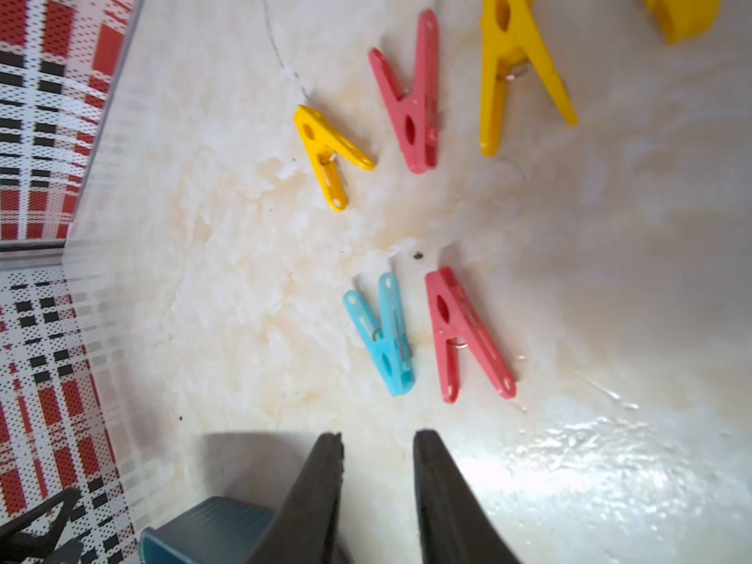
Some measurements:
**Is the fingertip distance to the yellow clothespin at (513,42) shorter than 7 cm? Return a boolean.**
False

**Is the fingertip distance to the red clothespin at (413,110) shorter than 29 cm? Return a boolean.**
True

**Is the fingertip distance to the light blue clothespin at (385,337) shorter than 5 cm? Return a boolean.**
False

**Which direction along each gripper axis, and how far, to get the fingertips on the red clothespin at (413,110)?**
1.6 cm right, 8.7 cm up and 8.4 cm forward

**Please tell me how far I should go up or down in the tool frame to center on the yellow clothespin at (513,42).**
10.7 cm up

